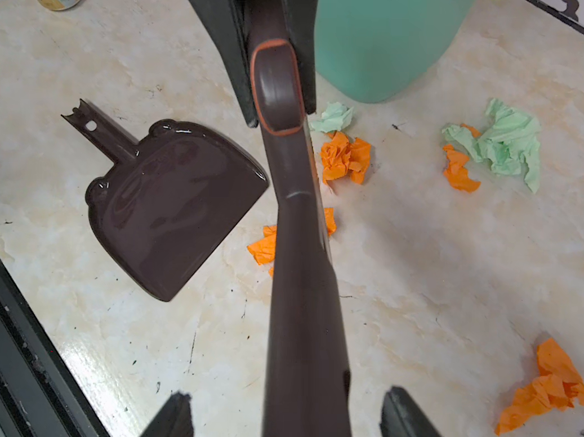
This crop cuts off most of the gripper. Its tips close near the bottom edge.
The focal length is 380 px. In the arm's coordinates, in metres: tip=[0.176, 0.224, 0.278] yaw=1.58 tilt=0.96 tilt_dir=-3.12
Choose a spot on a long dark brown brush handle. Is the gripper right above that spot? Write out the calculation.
Long dark brown brush handle: pixel (298, 283)
Where the gripper would land: (280, 410)
Error right in the image: about 0.005 m
Error up in the image: about 0.029 m
Image right, in the arm's axes = (cos(yaw), sin(yaw)) = (cos(1.58), sin(1.58)) = (-0.009, 1.000)
Image up, in the arm's axes = (-sin(yaw), cos(yaw)) = (-1.000, -0.009)
Move = error right * image right + error up * image up = 0.005 * (-0.009, 1.000) + 0.029 * (-1.000, -0.009) = (-0.029, 0.005) m
Target = tip + move = (0.176, 0.224) + (-0.029, 0.005) = (0.147, 0.229) m
Distance to move = sqrt((-0.029)^2 + 0.005^2) = 0.029 m
Lined up (within 0.02 m)? 0.029 >= 0.02, so no
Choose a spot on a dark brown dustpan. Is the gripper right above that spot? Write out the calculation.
Dark brown dustpan: pixel (169, 201)
Where the gripper would land: (280, 410)
Error right in the image: about -0.123 m
Error up in the image: about 0.187 m
Image right, in the arm's axes = (cos(yaw), sin(yaw)) = (cos(1.58), sin(1.58)) = (-0.009, 1.000)
Image up, in the arm's axes = (-sin(yaw), cos(yaw)) = (-1.000, -0.009)
Move = error right * image right + error up * image up = -0.123 * (-0.009, 1.000) + 0.187 * (-1.000, -0.009) = (-0.186, -0.125) m
Target = tip + move = (0.176, 0.224) + (-0.186, -0.125) = (-0.010, 0.099) m
Distance to move = sqrt((-0.186)^2 + (-0.125)^2) = 0.224 m
Lined up (within 0.02 m)? 0.224 >= 0.02, so no
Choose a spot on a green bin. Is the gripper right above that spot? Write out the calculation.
Green bin: pixel (380, 31)
Where the gripper would land: (280, 410)
Error right in the image: about 0.096 m
Error up in the image: about 0.302 m
Image right, in the arm's axes = (cos(yaw), sin(yaw)) = (cos(1.58), sin(1.58)) = (-0.009, 1.000)
Image up, in the arm's axes = (-sin(yaw), cos(yaw)) = (-1.000, -0.009)
Move = error right * image right + error up * image up = 0.096 * (-0.009, 1.000) + 0.302 * (-1.000, -0.009) = (-0.303, 0.093) m
Target = tip + move = (0.176, 0.224) + (-0.303, 0.093) = (-0.127, 0.317) m
Distance to move = sqrt((-0.303)^2 + 0.093^2) = 0.317 m
Lined up (within 0.02 m)? 0.317 >= 0.02, so no
